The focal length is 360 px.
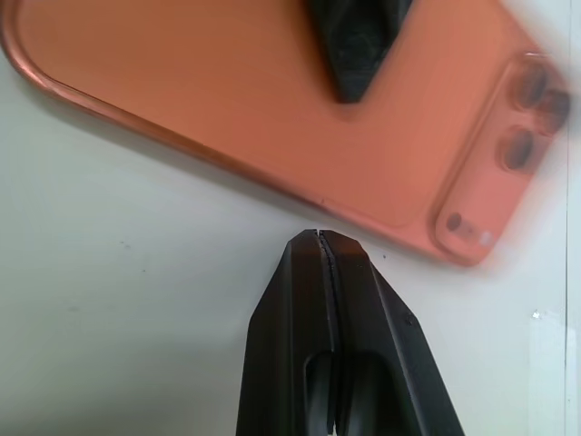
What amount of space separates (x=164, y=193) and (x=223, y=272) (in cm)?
2.5

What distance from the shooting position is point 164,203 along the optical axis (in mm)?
84

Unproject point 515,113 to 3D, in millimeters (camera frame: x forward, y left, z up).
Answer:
(136, -88, 40)

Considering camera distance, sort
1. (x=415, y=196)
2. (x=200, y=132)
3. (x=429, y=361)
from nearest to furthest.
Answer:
(x=429, y=361) → (x=200, y=132) → (x=415, y=196)

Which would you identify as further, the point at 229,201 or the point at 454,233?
the point at 454,233

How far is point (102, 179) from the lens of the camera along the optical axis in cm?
7.7

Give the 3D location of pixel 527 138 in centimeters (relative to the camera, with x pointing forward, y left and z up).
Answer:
(14.1, -9.6, 3.2)

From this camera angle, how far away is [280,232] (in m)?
0.096

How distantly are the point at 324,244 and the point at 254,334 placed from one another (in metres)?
0.026

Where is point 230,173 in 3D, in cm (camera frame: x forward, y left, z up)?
(9.1, 1.4, 1.1)

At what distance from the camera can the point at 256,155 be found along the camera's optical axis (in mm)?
88

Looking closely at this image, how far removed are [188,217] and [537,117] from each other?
14.3cm

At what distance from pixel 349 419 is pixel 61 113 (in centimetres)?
8.0

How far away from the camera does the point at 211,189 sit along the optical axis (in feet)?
0.290

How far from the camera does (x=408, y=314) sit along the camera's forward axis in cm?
6.8

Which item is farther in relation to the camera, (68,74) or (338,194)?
(338,194)

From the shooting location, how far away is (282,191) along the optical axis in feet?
0.305

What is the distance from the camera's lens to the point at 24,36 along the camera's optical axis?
0.212ft

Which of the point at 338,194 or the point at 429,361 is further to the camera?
the point at 338,194

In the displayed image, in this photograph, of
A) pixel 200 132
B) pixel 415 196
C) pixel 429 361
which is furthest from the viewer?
pixel 415 196

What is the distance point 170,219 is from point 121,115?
0.083 ft

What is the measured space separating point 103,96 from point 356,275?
0.062 meters

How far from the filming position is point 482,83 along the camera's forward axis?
0.128m
